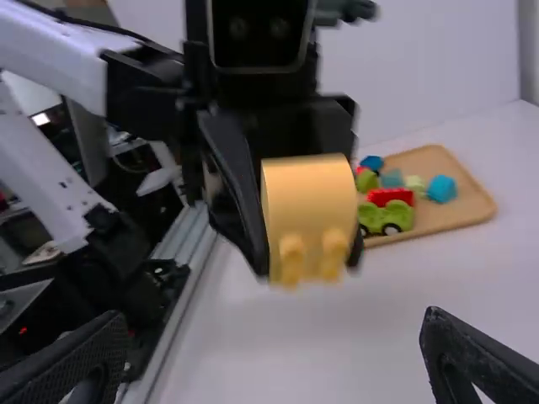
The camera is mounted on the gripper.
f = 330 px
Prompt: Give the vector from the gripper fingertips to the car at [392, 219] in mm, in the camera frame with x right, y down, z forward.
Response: (178, -15, 390)

